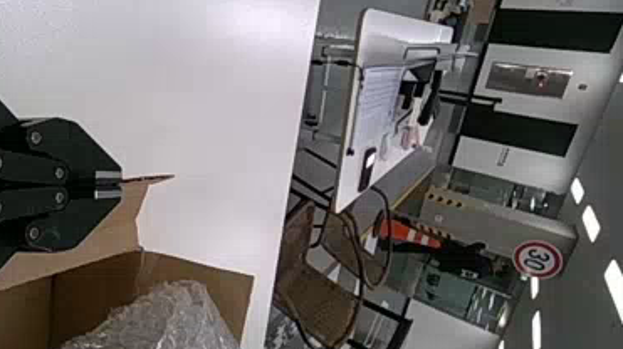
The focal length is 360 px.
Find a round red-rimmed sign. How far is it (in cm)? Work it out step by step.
Location: (538, 257)
Edge pixels: (537, 242), (537, 276)
Span in the image = 276 - 242 = 34 px
Actual span ≈ 39.6 cm
Distance from the camera = focal length * actual span / span in the image = 360 * 39.6 / 34 = 419.3 cm
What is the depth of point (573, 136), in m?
8.019
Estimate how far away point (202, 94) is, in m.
0.380
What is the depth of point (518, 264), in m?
4.174
